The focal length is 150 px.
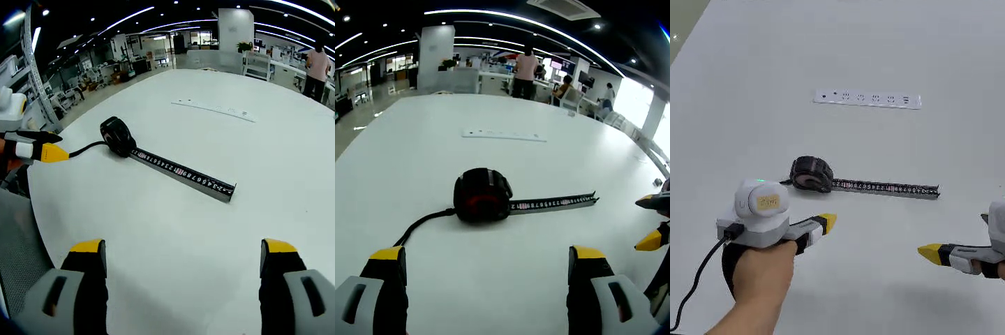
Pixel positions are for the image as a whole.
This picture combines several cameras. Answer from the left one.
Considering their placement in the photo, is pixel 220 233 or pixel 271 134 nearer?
pixel 220 233

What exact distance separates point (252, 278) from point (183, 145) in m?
0.287

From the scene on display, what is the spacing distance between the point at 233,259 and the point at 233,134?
0.279 metres

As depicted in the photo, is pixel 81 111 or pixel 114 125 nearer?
pixel 114 125

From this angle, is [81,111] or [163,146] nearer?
[163,146]

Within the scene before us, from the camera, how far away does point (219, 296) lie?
0.415 ft

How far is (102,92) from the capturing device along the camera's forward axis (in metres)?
3.646

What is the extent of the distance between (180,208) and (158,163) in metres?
0.104

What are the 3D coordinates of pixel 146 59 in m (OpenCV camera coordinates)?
(-0.871, -3.799, 4.185)

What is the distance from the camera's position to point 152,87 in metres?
0.676

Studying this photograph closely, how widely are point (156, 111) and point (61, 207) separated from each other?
397 millimetres

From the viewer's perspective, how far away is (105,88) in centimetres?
405.2

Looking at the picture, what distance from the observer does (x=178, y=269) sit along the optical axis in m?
0.165

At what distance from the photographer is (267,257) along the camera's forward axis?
0.217 ft

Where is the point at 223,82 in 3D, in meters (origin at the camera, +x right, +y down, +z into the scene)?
(0.265, -0.431, 0.616)

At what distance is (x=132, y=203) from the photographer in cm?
24.8

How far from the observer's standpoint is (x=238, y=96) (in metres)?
0.482
